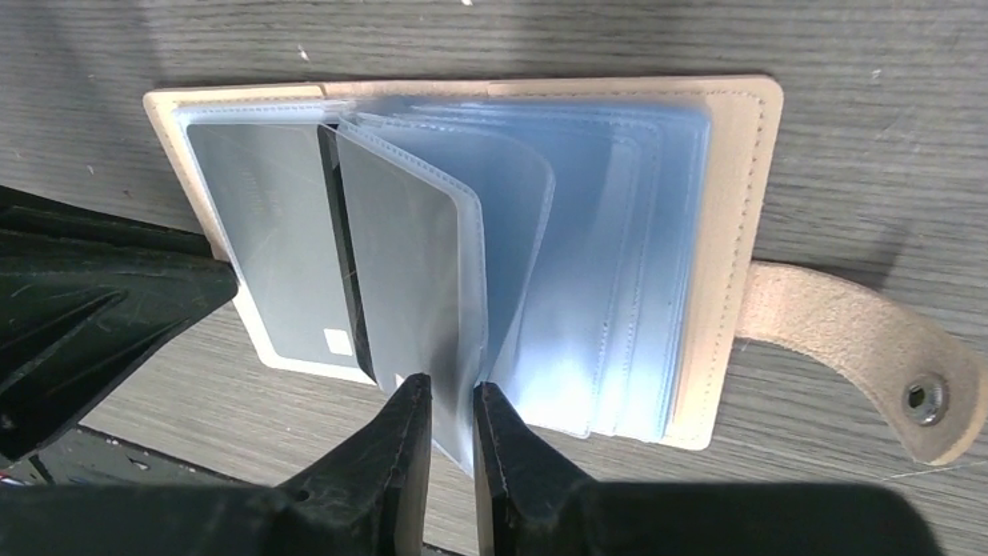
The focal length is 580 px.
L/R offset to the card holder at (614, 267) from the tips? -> 4.1 centimetres right
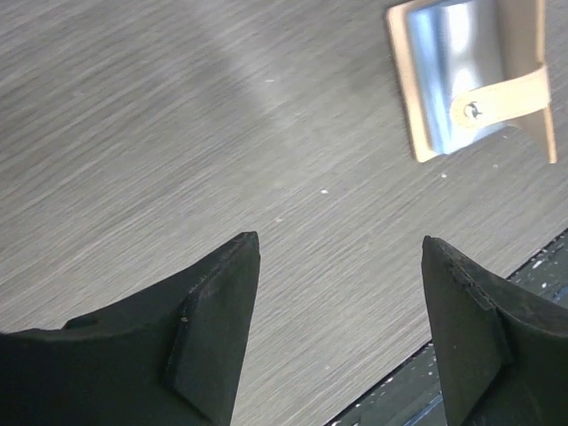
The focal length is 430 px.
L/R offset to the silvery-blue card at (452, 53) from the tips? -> 7.2 centimetres right
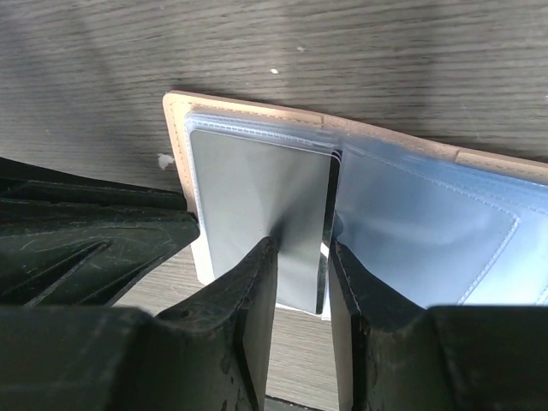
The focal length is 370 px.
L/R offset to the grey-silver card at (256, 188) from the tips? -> 1.7 centimetres left
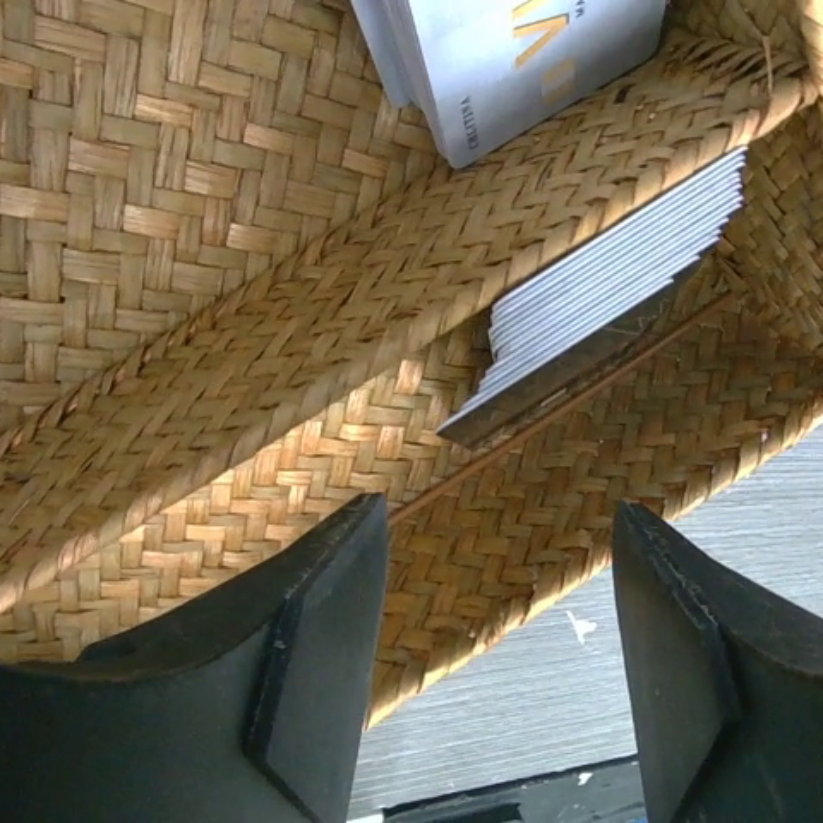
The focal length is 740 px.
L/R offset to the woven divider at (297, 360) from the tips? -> 3.7 centimetres left
